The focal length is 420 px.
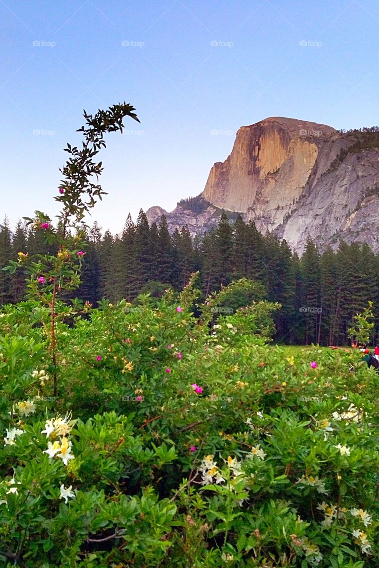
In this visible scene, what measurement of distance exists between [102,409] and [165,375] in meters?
0.40

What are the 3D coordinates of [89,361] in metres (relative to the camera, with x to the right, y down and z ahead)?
(-0.60, 0.47, 2.52)

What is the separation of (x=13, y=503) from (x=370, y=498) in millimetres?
1753

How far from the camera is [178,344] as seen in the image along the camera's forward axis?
254cm

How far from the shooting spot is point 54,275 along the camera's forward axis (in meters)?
2.27

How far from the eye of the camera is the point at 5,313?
439cm

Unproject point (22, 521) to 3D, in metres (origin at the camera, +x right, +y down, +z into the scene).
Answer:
(-0.54, 0.76, 1.33)

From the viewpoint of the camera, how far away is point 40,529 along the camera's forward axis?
1.38 m

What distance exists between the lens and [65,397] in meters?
2.32

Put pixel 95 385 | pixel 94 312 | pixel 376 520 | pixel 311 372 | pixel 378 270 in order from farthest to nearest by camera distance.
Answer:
pixel 378 270
pixel 94 312
pixel 311 372
pixel 95 385
pixel 376 520

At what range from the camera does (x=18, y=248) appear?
40.3 m

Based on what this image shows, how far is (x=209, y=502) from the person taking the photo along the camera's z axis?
1623 millimetres

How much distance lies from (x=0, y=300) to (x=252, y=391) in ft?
135

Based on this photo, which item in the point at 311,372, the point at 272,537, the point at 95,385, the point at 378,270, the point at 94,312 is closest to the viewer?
the point at 272,537

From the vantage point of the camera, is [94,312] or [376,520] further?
[94,312]

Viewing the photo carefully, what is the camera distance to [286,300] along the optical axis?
46.9m

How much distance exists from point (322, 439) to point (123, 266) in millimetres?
41745

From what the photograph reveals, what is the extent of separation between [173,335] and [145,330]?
0.56ft

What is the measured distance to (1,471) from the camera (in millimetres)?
1752

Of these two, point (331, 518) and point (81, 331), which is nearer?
point (331, 518)

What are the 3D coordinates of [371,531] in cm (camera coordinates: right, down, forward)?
(81, 110, 185)

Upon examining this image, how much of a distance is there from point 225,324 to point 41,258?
2778mm

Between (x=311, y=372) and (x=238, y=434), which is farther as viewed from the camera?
(x=311, y=372)
